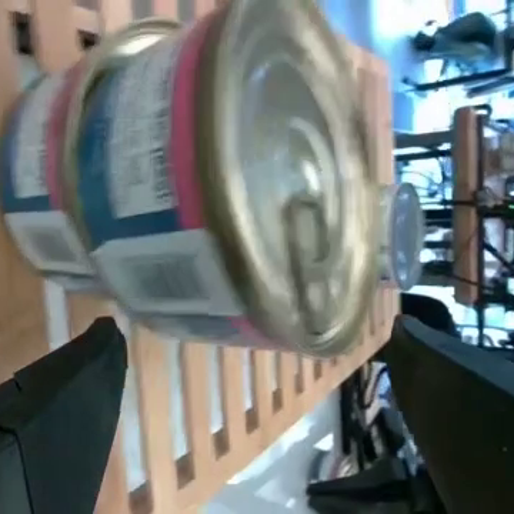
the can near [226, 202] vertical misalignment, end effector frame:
0.036 metres up
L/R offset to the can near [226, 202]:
0.007 metres left
